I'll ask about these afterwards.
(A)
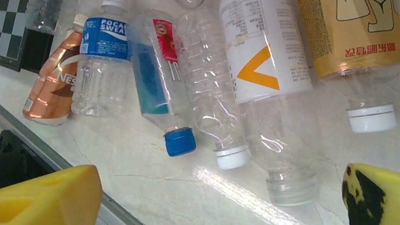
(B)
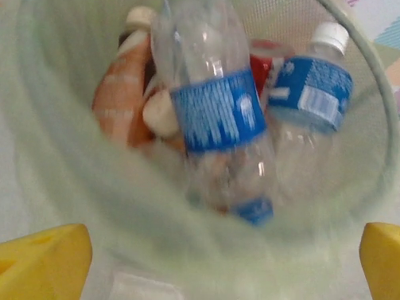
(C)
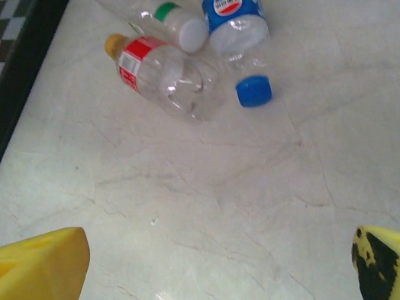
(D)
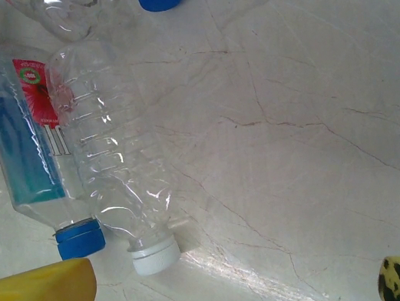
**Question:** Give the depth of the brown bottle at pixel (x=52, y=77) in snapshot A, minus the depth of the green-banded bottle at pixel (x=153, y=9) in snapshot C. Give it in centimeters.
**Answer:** 7.9 cm

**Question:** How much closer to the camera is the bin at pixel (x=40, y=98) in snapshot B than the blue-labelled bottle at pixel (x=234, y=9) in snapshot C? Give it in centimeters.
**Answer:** 12.4 cm

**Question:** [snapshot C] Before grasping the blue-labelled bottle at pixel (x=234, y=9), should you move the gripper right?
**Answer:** yes

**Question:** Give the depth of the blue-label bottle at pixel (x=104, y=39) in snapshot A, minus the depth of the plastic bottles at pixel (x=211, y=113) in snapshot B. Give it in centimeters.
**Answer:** 16.8 cm

